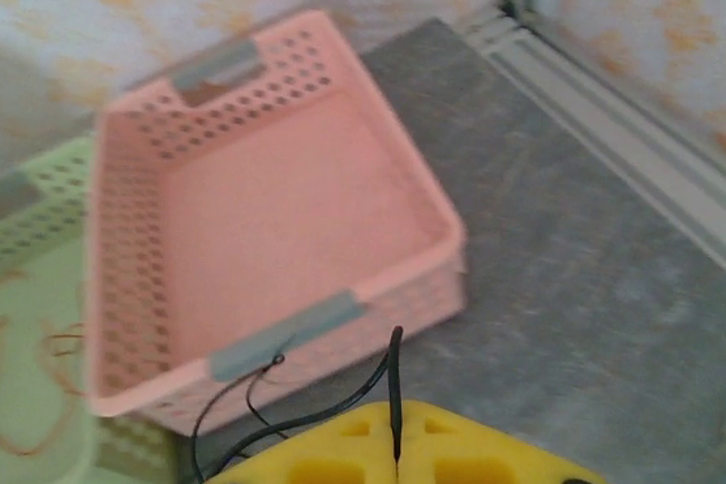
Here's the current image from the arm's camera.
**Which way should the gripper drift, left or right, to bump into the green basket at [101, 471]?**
Left.

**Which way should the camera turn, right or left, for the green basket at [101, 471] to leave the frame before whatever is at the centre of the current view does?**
Right.

